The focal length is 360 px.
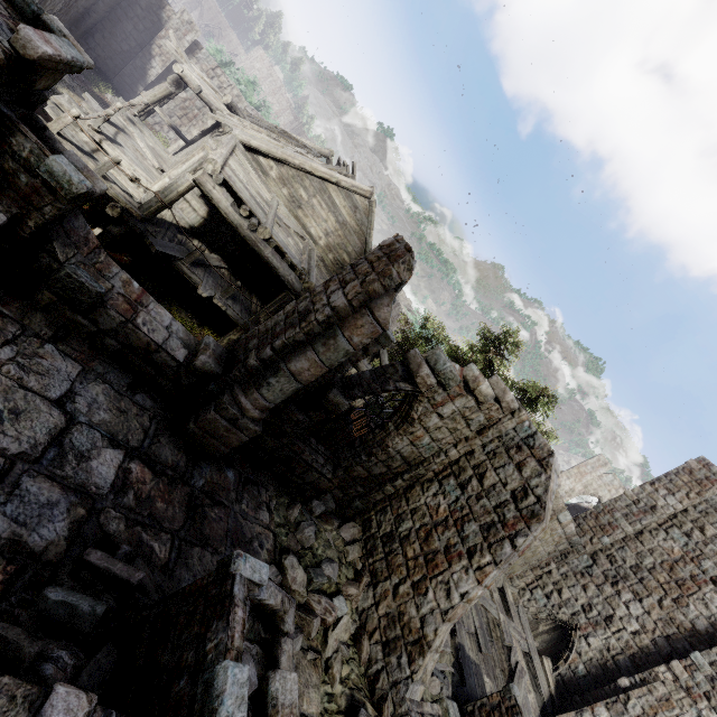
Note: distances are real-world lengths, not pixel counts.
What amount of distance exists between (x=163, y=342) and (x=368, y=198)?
1012 centimetres

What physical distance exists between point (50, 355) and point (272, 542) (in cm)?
523

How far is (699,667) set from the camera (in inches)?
437

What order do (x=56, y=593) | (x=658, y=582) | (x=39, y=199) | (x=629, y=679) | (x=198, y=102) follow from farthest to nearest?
(x=198, y=102)
(x=658, y=582)
(x=629, y=679)
(x=39, y=199)
(x=56, y=593)

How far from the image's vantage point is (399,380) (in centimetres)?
826

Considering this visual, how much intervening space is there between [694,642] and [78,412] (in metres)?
18.5

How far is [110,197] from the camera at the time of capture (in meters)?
13.9

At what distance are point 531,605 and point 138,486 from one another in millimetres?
16112

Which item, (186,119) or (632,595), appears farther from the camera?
(186,119)

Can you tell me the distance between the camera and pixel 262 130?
13156 millimetres

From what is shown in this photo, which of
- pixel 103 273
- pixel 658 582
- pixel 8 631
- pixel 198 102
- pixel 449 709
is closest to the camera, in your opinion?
pixel 8 631

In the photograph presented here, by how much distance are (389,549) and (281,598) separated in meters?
5.41

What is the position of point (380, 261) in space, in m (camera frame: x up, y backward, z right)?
(1.77, -6.57, 0.40)

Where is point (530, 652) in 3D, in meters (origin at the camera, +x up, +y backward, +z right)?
(-10.77, -13.13, 6.30)

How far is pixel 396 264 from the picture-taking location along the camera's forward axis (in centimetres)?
613

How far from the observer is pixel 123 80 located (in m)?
22.5

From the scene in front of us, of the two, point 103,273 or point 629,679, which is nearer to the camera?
point 103,273

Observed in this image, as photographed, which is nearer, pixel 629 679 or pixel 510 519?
pixel 510 519

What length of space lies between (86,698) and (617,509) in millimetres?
18220

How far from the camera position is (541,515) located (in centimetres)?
752

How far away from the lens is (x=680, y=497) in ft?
46.2

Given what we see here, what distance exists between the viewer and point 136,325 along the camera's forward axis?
6109mm

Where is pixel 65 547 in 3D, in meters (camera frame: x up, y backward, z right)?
(-2.21, -4.19, -3.43)
